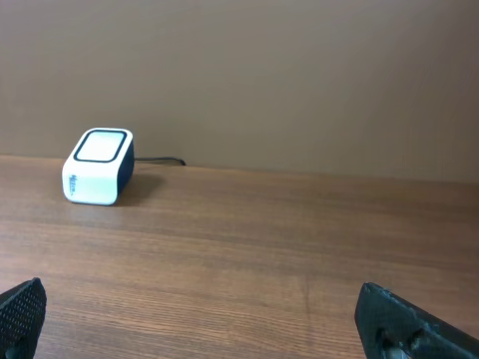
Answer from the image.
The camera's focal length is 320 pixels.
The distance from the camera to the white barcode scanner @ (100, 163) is 491 mm.
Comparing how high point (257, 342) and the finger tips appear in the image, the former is lower.
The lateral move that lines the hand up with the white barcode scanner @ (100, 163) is 155 mm to the left.
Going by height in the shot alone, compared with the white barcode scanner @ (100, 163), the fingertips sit lower.
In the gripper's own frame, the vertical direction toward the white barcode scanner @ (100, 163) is down.
